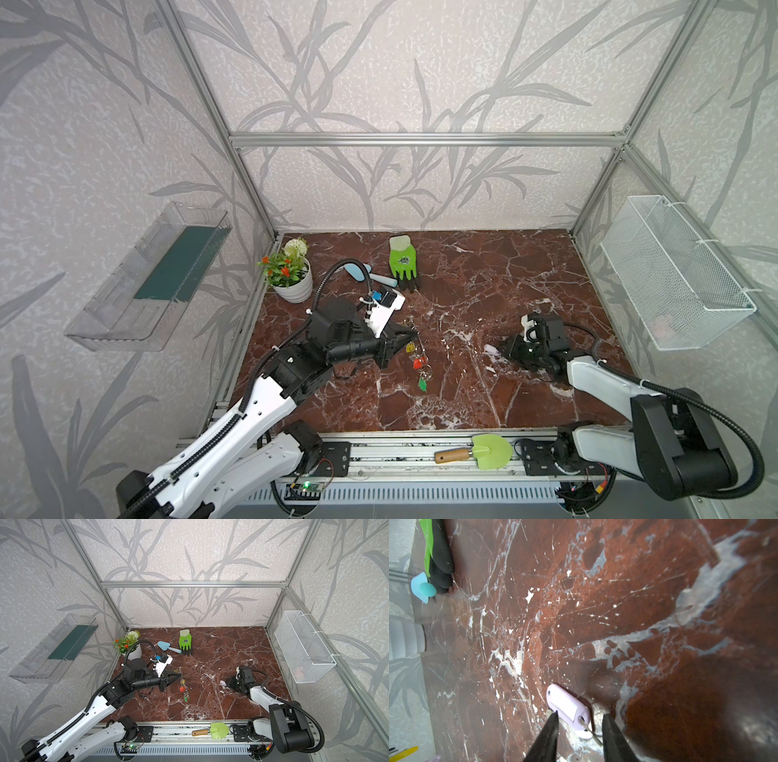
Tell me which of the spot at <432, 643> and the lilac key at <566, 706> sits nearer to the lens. the lilac key at <566, 706>
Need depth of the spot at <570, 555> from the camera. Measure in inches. 4.2 inches
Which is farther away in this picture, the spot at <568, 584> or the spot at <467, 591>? the spot at <467, 591>
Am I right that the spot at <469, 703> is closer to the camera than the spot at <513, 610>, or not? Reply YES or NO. NO
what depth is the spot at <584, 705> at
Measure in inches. 4.4 inches
